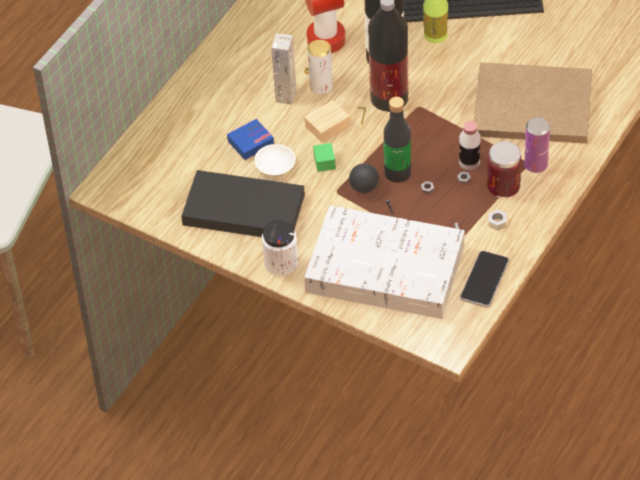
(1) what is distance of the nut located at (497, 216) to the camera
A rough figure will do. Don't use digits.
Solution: five hundred three centimetres
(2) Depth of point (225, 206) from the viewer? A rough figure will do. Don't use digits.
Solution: five hundred four centimetres
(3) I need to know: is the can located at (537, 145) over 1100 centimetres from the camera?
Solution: no
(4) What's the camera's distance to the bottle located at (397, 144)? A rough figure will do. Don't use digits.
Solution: five hundred one centimetres
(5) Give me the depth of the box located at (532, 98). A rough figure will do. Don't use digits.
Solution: five hundred twenty-two centimetres
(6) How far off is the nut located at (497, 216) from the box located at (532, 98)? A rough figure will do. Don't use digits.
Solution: thirty-four centimetres
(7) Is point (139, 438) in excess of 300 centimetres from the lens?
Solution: yes
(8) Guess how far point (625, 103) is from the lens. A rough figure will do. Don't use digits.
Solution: five hundred twenty-three centimetres
